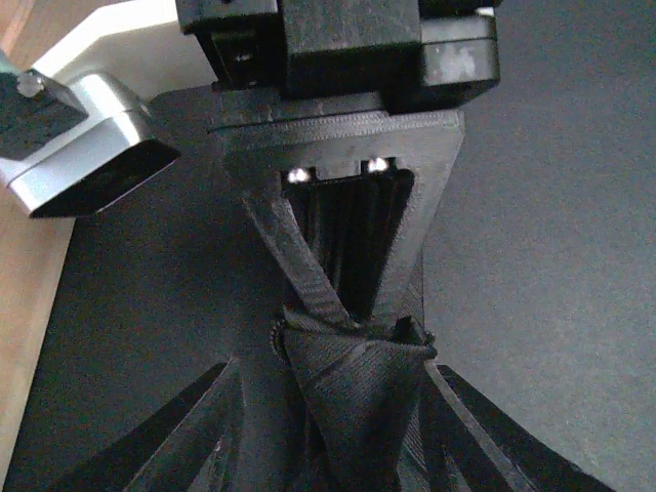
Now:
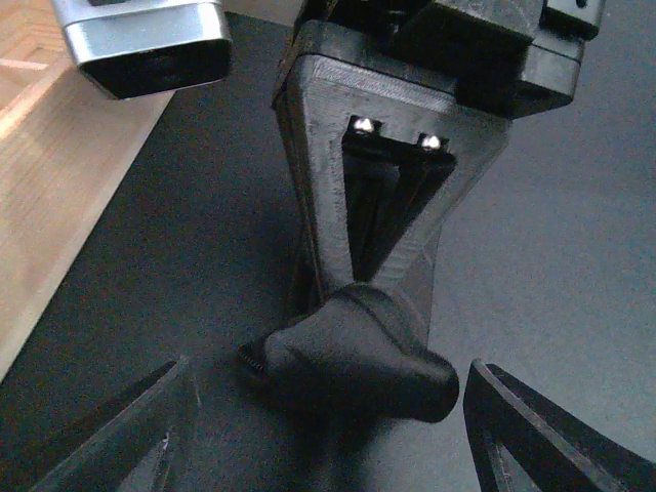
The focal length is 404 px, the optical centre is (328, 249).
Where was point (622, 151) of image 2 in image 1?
[593, 29]
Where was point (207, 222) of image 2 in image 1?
[159, 234]
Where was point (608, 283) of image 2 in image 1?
[574, 197]
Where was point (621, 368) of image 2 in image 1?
[587, 288]
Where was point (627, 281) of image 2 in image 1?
[596, 189]
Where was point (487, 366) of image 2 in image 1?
on the gripper
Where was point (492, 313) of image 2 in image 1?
[448, 260]
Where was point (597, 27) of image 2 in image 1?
out of view
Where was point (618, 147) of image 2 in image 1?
[589, 25]
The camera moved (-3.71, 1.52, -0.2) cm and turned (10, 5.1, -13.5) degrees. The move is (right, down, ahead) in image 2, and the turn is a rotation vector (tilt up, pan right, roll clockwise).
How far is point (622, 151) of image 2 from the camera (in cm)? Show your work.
Match in image 1: (593, 29)
Lens distortion: small
With the camera's turn undone = (593, 29) rotated by (-10, -5.1, 13.5) degrees = (561, 176)
Disparity in x = 561 - 622 = -61 px
Pixels from centre = 561 - 328 = 233 px
Depth = (focal length · move right - pixels from centre · move ahead) / disparity = (404 · (-3.71) - 233 · (-0.2)) / (-61) = (-1498.84 - (-46.6)) / (-61) = -1452.24 / (-61) = 23.8 cm
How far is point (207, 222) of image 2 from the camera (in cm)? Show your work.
Match in image 1: (159, 234)
Lens distortion: small
With the camera's turn undone = (159, 234) rotated by (-10, -5.1, 13.5) degrees = (115, 260)
Disparity in x = 115 - 207 = -92 px
Pixels from centre = 115 - 328 = -213 px
Depth = (focal length · move right - pixels from centre · move ahead) / disparity = (404 · (-3.71) - (-213) · (-0.2)) / (-92) = (-1498.84 - 42.6) / (-92) = -1541.44 / (-92) = 16.8 cm
